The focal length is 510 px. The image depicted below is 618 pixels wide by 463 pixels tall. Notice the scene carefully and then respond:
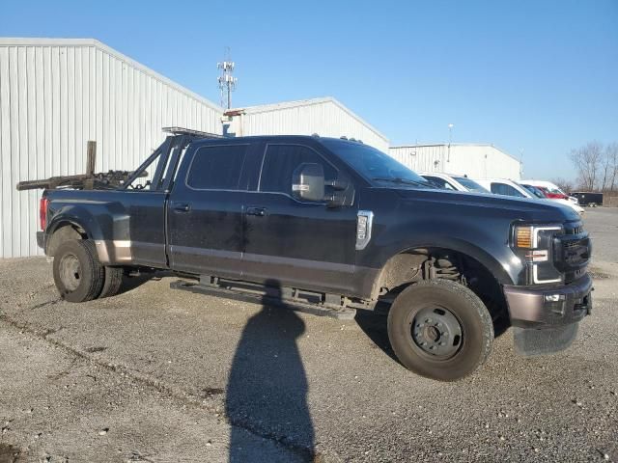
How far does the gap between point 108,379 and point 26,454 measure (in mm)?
1142

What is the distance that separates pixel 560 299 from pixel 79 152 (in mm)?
10224

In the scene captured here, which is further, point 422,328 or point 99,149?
point 99,149

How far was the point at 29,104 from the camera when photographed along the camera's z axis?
10344 millimetres

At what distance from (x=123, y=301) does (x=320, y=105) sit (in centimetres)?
1411

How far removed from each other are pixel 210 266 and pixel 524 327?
3.13m

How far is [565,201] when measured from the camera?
24.4 meters

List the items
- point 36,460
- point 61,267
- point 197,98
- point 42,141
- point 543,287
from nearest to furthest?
point 36,460 → point 543,287 → point 61,267 → point 42,141 → point 197,98

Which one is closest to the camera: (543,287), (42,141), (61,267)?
(543,287)

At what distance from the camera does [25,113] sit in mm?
10305

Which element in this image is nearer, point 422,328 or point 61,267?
point 422,328

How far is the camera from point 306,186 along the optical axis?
458cm

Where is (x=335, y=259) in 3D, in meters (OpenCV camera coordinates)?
(0.24, 0.26, 4.61)

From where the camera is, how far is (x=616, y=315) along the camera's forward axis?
6.42 meters

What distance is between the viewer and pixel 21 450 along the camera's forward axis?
2.99 metres

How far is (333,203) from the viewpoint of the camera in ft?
14.8

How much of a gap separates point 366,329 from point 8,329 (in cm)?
386

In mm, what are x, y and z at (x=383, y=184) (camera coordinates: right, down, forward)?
(680, -425, 4648)

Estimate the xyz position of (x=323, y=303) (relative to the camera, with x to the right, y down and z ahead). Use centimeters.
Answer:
(14, 67, 476)

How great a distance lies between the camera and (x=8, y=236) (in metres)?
10.3

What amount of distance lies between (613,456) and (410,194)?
233 cm

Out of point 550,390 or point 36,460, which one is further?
point 550,390

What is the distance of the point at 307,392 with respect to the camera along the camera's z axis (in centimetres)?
392
